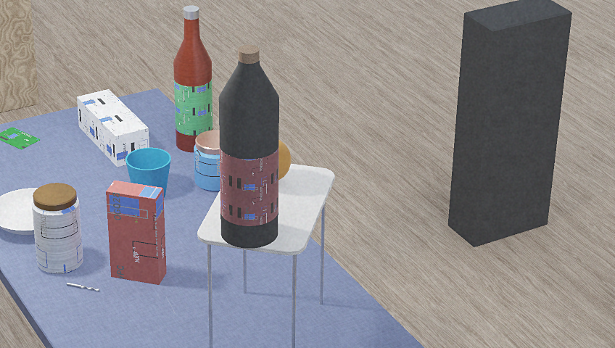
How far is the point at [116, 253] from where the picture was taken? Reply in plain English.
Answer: 2.57 m, roughly.
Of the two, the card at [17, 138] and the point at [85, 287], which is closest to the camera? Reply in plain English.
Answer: I'd say the point at [85, 287].
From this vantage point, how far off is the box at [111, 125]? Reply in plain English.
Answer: Its depth is about 2.94 m.
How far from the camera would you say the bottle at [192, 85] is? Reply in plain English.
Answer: Roughly 2.91 m.
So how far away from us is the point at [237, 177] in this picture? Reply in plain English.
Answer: About 2.16 m from the camera.
